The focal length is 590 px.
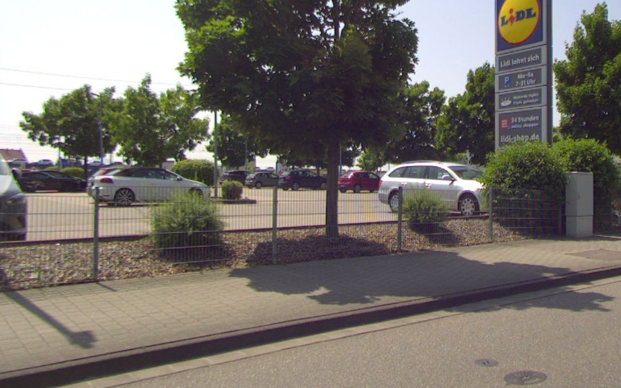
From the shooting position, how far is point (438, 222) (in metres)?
11.6

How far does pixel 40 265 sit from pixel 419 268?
4.90m

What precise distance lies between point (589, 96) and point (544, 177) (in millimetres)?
10805

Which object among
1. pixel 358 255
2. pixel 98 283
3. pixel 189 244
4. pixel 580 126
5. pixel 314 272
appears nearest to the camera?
pixel 98 283

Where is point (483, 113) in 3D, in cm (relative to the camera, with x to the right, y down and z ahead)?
(1137, -507, 3765)

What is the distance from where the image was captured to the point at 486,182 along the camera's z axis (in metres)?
13.9

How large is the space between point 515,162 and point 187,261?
27.1 ft

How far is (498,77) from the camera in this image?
64.1 feet

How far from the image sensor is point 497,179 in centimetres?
1349

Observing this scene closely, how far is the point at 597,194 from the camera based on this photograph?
1424cm

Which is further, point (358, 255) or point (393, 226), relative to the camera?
point (393, 226)

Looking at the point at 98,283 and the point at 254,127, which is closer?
the point at 98,283

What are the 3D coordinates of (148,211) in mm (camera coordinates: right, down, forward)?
(-2092, 218, 8072)

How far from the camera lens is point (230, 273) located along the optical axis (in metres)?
8.20

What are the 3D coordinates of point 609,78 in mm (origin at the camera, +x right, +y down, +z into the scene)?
(11372, -4220, 21244)

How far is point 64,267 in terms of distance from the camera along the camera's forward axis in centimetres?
785

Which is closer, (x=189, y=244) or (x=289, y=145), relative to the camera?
(x=189, y=244)

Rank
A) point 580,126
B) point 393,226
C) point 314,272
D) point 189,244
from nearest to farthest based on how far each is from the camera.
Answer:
point 314,272, point 189,244, point 393,226, point 580,126

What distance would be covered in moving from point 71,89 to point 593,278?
4312 centimetres

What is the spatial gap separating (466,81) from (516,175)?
23957mm

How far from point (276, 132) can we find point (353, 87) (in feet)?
4.56

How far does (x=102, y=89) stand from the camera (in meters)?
46.7

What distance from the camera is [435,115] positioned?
43466 millimetres
